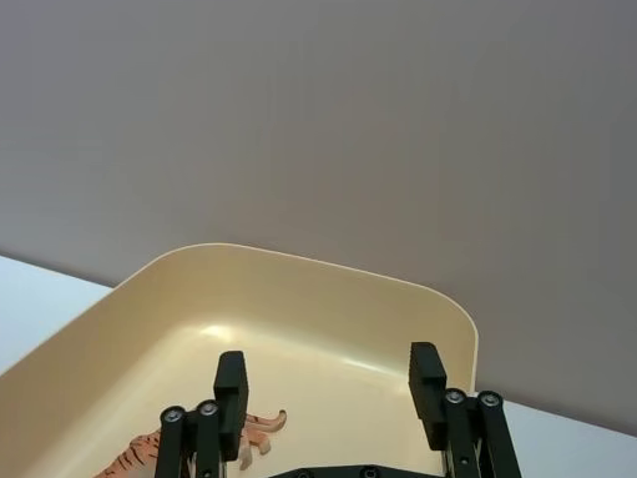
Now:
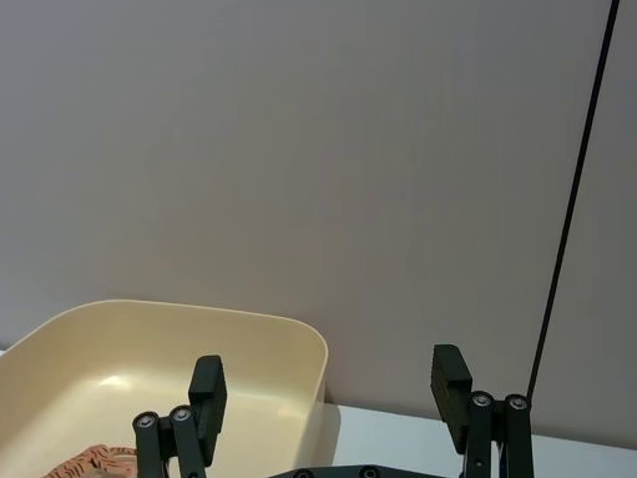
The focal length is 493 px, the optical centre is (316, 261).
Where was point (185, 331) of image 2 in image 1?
[298, 286]
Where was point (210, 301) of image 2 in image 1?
[330, 255]
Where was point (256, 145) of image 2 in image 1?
[424, 74]
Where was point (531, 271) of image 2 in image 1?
out of view
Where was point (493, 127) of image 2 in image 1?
out of view
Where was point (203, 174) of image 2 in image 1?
[350, 106]
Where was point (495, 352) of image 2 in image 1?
out of view
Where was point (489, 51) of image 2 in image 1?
out of view
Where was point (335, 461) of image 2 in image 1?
hidden
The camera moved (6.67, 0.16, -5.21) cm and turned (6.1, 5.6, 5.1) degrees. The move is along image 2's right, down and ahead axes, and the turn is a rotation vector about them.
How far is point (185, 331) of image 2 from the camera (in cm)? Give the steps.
In image 1: (298, 286)
Lens distortion: small
With the camera's turn undone = (298, 286) rotated by (-6.1, -5.6, -5.1) degrees = (254, 343)
Disparity in x = 254 - 185 = 69 px
Pixels from centre = 254 - 316 = -62 px
Depth = (focal length · move right - pixels from centre · move ahead) / disparity = (493 · 6.67 - (-62) · (-5.21)) / 69 = (3288.31 - 323.02) / 69 = 2965.29 / 69 = 43.0 cm
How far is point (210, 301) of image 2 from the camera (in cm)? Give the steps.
In image 1: (330, 255)
Lens distortion: small
With the camera's turn undone = (330, 255) rotated by (-6.1, -5.6, -5.1) degrees = (283, 309)
Disparity in x = 283 - 210 = 73 px
Pixels from centre = 283 - 316 = -33 px
Depth = (focal length · move right - pixels from centre · move ahead) / disparity = (493 · 6.67 - (-33) · (-5.21)) / 73 = (3288.31 - 171.93) / 73 = 3116.38 / 73 = 42.7 cm
